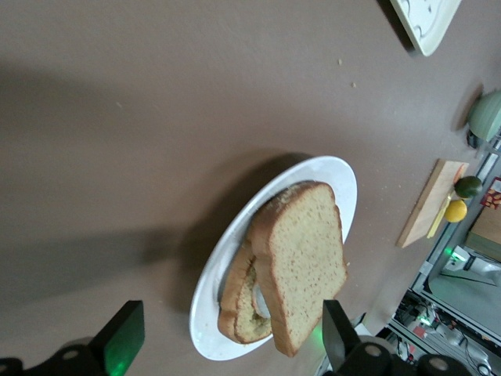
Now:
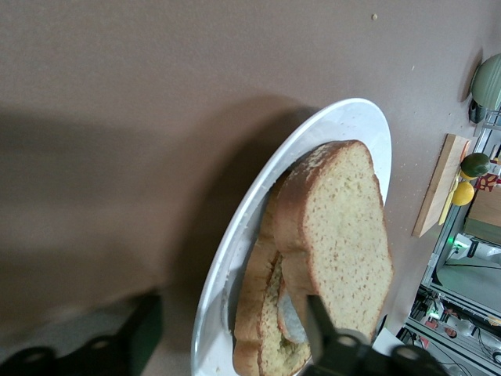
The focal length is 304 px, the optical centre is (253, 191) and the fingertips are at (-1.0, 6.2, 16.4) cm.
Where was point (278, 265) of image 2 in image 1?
[254, 263]
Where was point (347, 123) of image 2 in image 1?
[317, 170]
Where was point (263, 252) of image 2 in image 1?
[246, 252]
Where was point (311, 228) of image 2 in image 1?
[275, 243]
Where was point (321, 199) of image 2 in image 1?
[285, 224]
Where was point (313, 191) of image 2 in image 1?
[279, 219]
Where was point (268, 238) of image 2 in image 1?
[250, 243]
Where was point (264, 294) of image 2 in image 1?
[243, 281]
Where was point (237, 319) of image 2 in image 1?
[223, 295]
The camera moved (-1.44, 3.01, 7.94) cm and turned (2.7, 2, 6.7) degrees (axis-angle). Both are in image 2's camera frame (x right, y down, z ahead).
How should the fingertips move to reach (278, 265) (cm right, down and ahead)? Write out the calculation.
Match in image 1: (254, 263)
Lens distortion: small
With the camera's turn undone = (254, 263) rotated by (-2.7, -2, -6.7) degrees = (253, 278)
Disparity in x = 253 - 278 = -25 px
Pixels from centre = 253 - 253 = 0 px
Depth = (focal length * move right - pixels from centre * move ahead) / disparity = (304 * (-1.44) - 0 * 7.94) / (-25) = (-437.76 - 0) / (-25) = -437.76 / (-25) = 17.5 cm
Right of the camera = (x - centre x) * depth / focal length = (278 - 253) * 17.5 / 304 = 1.4 cm
Down from the camera = (y - centre y) * depth / focal length = (265 - 191) * 17.5 / 304 = 4.3 cm
From the fingertips = (right, down, depth) - fingertips = (1.4, 4.3, 17.5) - (-1.0, 6.2, 16.4) = (2.4, -1.9, 1.1) cm
Between the fingers? maybe
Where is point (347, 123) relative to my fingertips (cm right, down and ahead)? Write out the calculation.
Match in image 1: (317, 170)
Lens distortion: small
With the camera's turn undone = (317, 170) rotated by (-2.7, -2, -6.7) degrees = (304, 178)
Disparity in y = 178 - 123 = 55 px
Pixels from centre = 178 - 191 = -13 px
Depth = (focal length * move down - pixels from centre * move ahead) / disparity = (304 * 3.01 - (-13) * 7.94) / 55 = (915.04 - (-103.22)) / 55 = 1018.26 / 55 = 18.5 cm
Right of the camera = (x - centre x) * depth / focal length = (347 - 253) * 18.5 / 304 = 5.7 cm
Down from the camera = (y - centre y) * depth / focal length = (123 - 191) * 18.5 / 304 = -4.1 cm
From the fingertips = (right, down, depth) - fingertips = (5.7, -4.1, 18.5) - (-1.0, 6.2, 16.4) = (6.7, -10.3, 2.1) cm
Between the fingers? no
